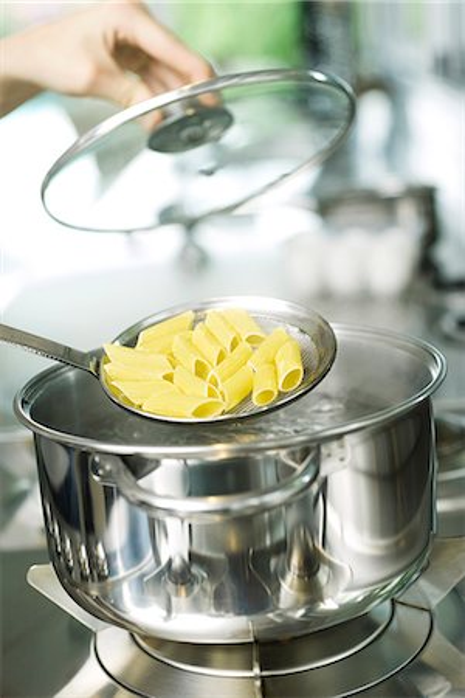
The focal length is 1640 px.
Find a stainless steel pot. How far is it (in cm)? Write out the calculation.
Pixel: (242, 500)
Edges: (47, 528), (431, 472)
Apparent size = sqrt((431 - 47)**2 + (528 - 472)**2) = 388 px
Physical size ~ 18.4 cm
Depth = focal length * physical size / apparent size = 1640 * 18.4 / 388 = 77.8 cm
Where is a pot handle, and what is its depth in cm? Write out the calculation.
Pixel: (206, 504)
Edges: (93, 476), (310, 486)
Apparent size = sqrt((310 - 93)**2 + (486 - 476)**2) = 217 px
Physical size ~ 10.0 cm
Depth = focal length * physical size / apparent size = 1640 * 10.0 / 217 = 75.6 cm
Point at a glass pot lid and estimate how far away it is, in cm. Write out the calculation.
Pixel: (197, 151)
Edges: (45, 203), (352, 98)
Apparent size = sqrt((352 - 45)**2 + (203 - 98)**2) = 324 px
Physical size ~ 20.5 cm
Depth = focal length * physical size / apparent size = 1640 * 20.5 / 324 = 103.8 cm
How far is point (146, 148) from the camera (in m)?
1.00
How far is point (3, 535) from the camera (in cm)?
100.3
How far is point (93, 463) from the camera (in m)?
0.77
